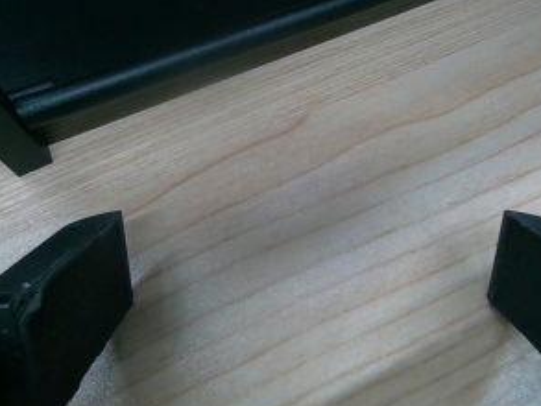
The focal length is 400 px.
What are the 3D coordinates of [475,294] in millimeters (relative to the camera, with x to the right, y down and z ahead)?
(42, 19, 83)

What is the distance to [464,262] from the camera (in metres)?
0.085

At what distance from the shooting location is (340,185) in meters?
0.092

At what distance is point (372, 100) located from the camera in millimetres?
101

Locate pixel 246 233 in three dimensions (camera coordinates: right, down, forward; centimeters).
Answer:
(-0.5, 0.7, 8.8)

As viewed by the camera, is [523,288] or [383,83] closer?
[523,288]

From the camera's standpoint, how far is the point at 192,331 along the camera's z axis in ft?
0.262

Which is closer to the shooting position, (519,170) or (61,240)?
(61,240)

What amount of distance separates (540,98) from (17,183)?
129mm

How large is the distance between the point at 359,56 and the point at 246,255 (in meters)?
0.061

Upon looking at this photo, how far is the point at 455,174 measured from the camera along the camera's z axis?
93 mm

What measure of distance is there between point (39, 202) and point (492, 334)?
0.331ft

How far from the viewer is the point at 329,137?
97 millimetres

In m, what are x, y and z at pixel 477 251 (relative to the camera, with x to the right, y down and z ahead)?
(0.045, 0.011, 0.086)

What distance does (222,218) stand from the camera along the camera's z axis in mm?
89

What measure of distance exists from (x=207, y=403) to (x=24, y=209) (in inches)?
2.31

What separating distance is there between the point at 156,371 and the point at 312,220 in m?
0.044

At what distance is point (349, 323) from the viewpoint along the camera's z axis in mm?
81

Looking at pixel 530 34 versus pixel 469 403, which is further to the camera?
pixel 530 34

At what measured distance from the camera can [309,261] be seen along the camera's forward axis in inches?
3.37
